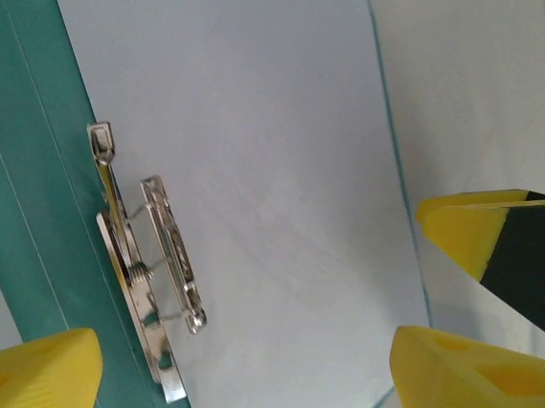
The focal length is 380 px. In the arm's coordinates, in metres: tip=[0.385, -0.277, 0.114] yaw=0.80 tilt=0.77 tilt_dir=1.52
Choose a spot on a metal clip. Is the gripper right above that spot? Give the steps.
Metal clip: pixel (147, 284)
Where the gripper would land: (130, 294)
Error right in the picture ≈ 0.009 m
Error up in the picture ≈ 0.003 m
Picture right, in the arm's axes = (cos(yaw), sin(yaw)) = (cos(0.80), sin(0.80)) = (0.697, 0.717)
Picture up, in the arm's axes = (-sin(yaw), cos(yaw)) = (-0.717, 0.697)
Move = error right × picture right + error up × picture up = 0.009 × (0.697, 0.717) + 0.003 × (-0.717, 0.697) = (0.004, 0.009) m
Target = tip + move = (0.385, -0.277) + (0.004, 0.009) = (0.389, -0.268) m
Length of the move = √(0.004² + 0.009²) = 0.010 m
Lined up (within 0.02 m)? 0.010 < 0.02, so yes
